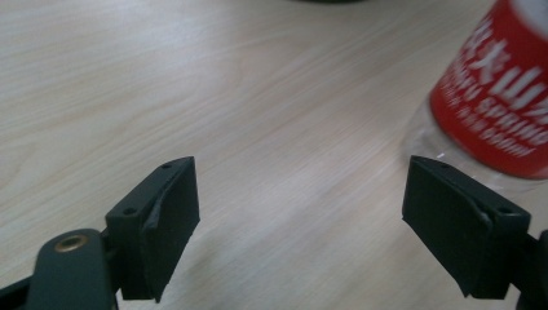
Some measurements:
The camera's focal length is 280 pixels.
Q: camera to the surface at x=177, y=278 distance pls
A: Looks like 4.4 in.
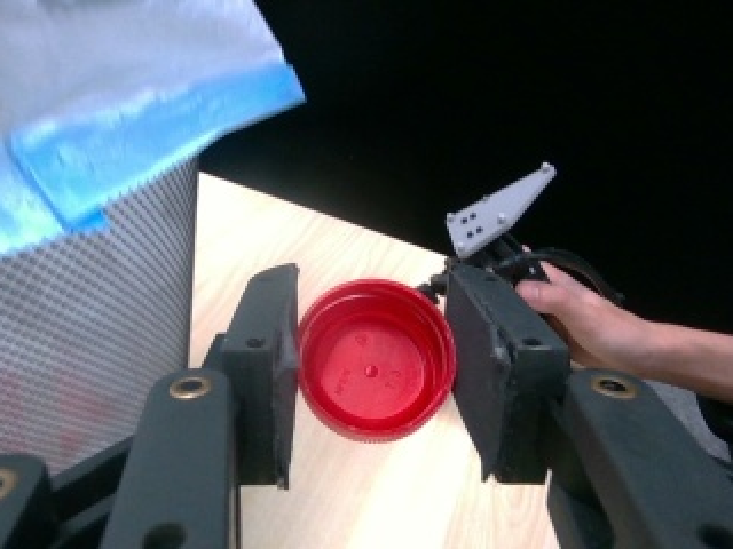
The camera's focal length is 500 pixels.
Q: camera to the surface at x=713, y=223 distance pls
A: Looks like 44.0 in.
